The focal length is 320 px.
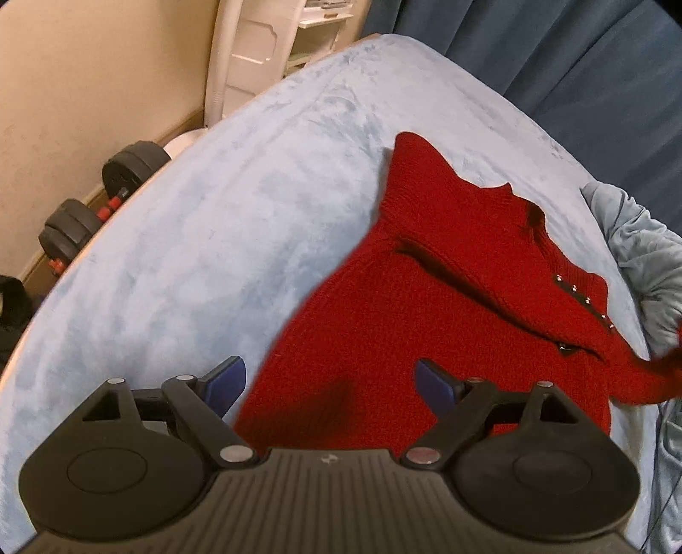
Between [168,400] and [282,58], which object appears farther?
[282,58]

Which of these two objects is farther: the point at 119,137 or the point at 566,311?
the point at 119,137

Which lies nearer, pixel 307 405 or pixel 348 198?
pixel 307 405

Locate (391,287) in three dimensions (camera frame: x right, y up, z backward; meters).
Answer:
(0.049, 0.000, -0.262)

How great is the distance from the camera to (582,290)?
0.365 meters

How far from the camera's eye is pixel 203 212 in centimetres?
24.7

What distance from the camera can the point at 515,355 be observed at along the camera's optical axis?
0.280 m

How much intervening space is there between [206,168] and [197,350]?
0.587 ft

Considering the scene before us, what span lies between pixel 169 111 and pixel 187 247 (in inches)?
31.06

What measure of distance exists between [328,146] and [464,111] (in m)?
0.489

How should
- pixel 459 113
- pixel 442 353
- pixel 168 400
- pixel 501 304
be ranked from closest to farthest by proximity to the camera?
1. pixel 168 400
2. pixel 442 353
3. pixel 501 304
4. pixel 459 113

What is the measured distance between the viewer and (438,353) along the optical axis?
0.812ft

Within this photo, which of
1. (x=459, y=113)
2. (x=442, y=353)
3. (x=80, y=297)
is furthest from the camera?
(x=459, y=113)

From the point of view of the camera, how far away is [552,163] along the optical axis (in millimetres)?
725

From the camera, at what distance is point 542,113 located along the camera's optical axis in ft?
2.922

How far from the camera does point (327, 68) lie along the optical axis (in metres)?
0.478

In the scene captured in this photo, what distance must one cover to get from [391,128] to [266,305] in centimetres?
34.7

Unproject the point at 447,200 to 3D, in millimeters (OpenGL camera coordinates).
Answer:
(125, 94, -319)

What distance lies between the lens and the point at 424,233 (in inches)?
11.28

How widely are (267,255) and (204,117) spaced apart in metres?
0.944

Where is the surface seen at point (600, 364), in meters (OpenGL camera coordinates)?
(0.372, -0.107, -0.314)

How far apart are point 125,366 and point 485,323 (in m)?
0.303

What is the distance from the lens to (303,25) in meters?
0.618
